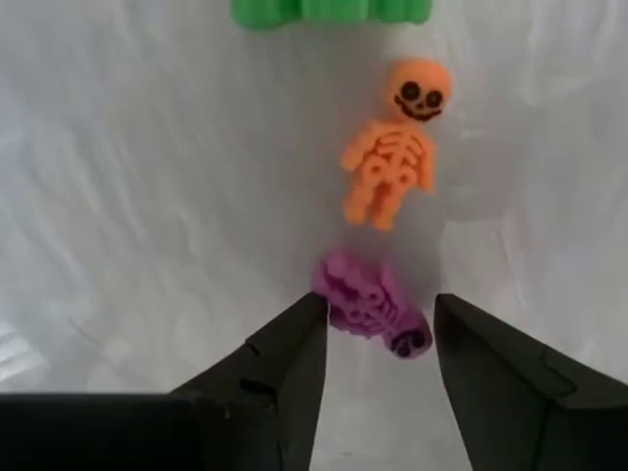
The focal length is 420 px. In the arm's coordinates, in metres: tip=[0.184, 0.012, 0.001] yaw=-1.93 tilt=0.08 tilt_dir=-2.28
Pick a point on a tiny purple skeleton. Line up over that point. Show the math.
Tiny purple skeleton: at (372, 304)
Spot straight below the gripper: (380, 309)
Gap right in the image ~ -0.004 m
Gap up in the image ~ 0.007 m
Image right, in the arm's axes = (cos(yaw), sin(yaw)) = (cos(-1.93), sin(-1.93)) = (-0.352, -0.936)
Image up, in the arm's axes = (-sin(yaw), cos(yaw)) = (0.936, -0.352)
Move = gap right * image right + gap up * image up = -0.004 * (-0.352, -0.936) + 0.007 * (0.936, -0.352) = (0.008, 0.001) m
Goal = tip + move = (0.184, 0.012) + (0.008, 0.001) = (0.192, 0.013) m
Length of the move = sqrt(0.008**2 + 0.001**2) = 0.008 m
Lined up before moving (within 0.02 m)? 0.008 < 0.02, so yes
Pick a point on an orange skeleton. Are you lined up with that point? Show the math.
Orange skeleton: at (394, 141)
Spot straight below the gripper: (380, 309)
Gap right in the image ~ -0.002 m
Gap up in the image ~ 0.044 m
Image right, in the arm's axes = (cos(yaw), sin(yaw)) = (cos(-1.93), sin(-1.93)) = (-0.352, -0.936)
Image up, in the arm's axes = (-sin(yaw), cos(yaw)) = (0.936, -0.352)
Move = gap right * image right + gap up * image up = -0.002 * (-0.352, -0.936) + 0.044 * (0.936, -0.352) = (0.042, -0.014) m
Goal = tip + move = (0.184, 0.012) + (0.042, -0.014) = (0.226, -0.002) m
Length of the move = sqrt(0.042**2 + (-0.014)**2) = 0.044 m
Lined up (within 0.02 m)? 0.044 >= 0.02, so no
